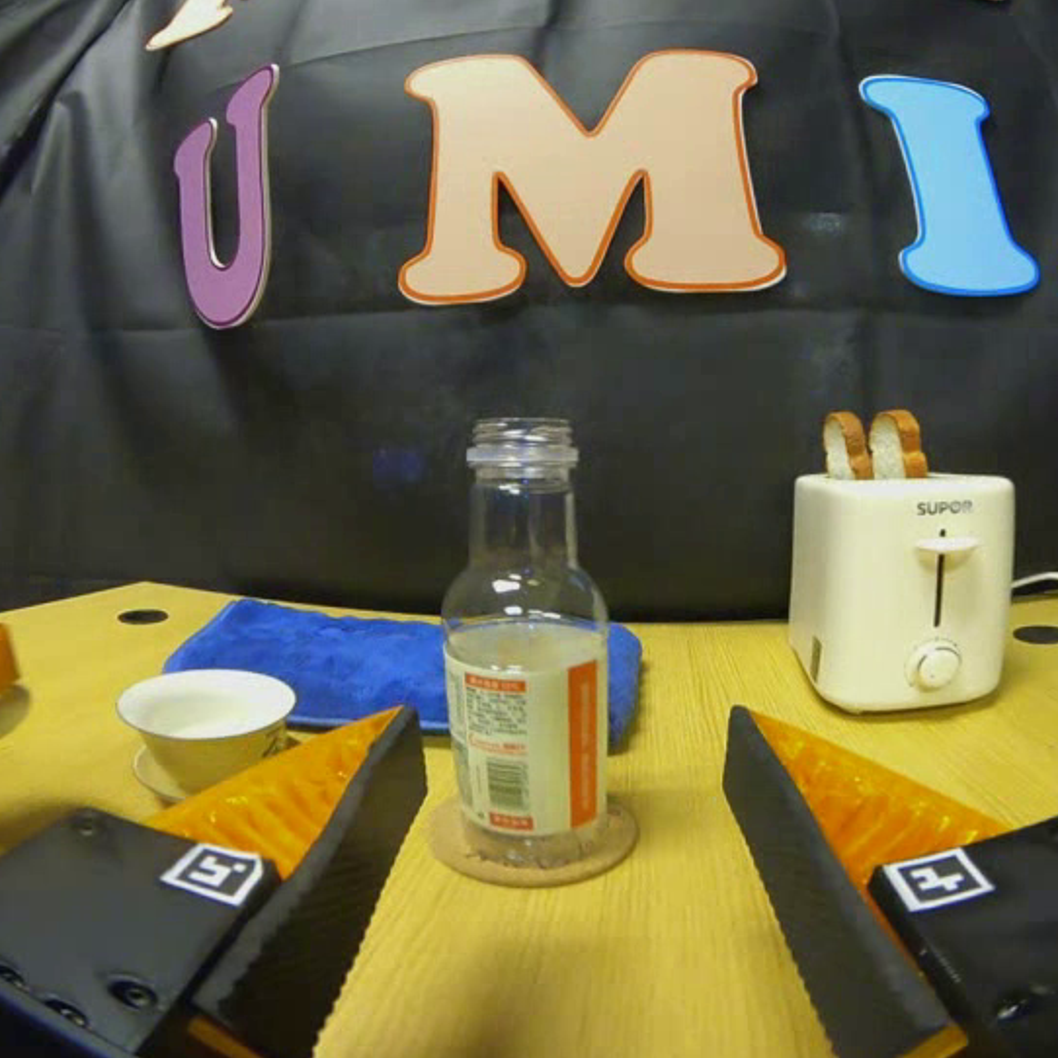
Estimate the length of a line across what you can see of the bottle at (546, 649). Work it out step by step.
True size ≈ 6.0 cm
Edge pixels: (446, 652), (608, 648)
Apparent size = √((608 − 446)² + (652 − 648)²) = 162 px
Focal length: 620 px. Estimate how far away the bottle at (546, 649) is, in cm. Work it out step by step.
Depth = focal length × true size ÷ apparent size = 620 × 6.0 ÷ 162 = 23.0 cm
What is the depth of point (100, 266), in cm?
62.2
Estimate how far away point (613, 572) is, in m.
0.616
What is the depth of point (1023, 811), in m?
0.207
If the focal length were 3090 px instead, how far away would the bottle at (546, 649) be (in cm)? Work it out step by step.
Depth = focal length × true size ÷ apparent size = 3090 × 6.0 ÷ 162 = 114.4 cm
